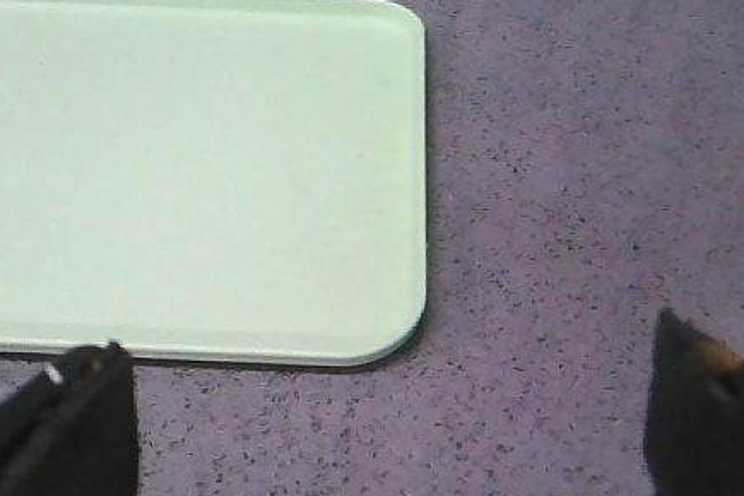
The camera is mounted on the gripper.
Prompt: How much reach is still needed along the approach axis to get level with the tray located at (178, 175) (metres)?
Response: 0.280 metres

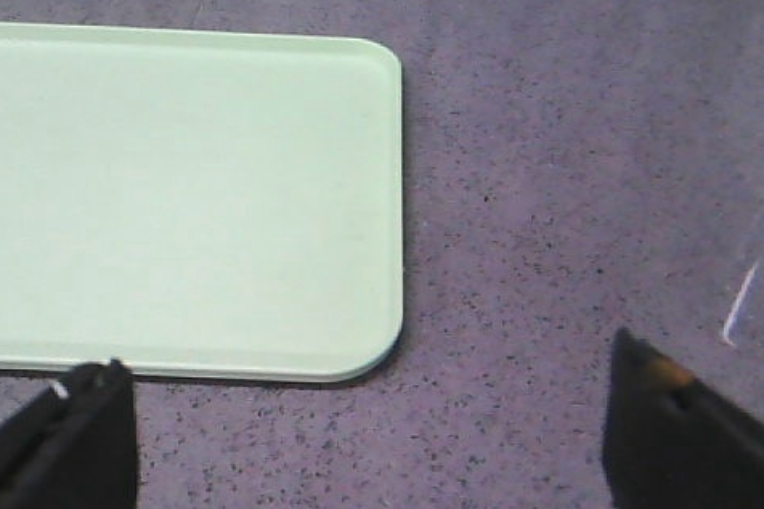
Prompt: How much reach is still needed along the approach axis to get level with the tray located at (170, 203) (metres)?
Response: 0.280 metres

